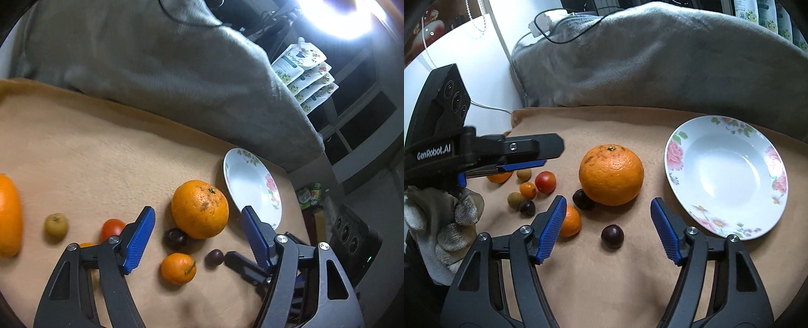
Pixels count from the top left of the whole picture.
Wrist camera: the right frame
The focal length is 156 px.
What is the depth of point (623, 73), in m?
0.216
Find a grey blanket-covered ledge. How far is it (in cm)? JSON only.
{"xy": [656, 63], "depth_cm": 18.3}
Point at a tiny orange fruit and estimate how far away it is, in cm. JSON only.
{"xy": [527, 189], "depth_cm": 20.9}
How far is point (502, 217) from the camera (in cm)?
19.8
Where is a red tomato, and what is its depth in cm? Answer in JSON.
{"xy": [545, 181], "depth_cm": 20.2}
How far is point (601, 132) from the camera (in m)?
0.268
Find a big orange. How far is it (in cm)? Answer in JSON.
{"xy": [611, 174], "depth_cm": 14.3}
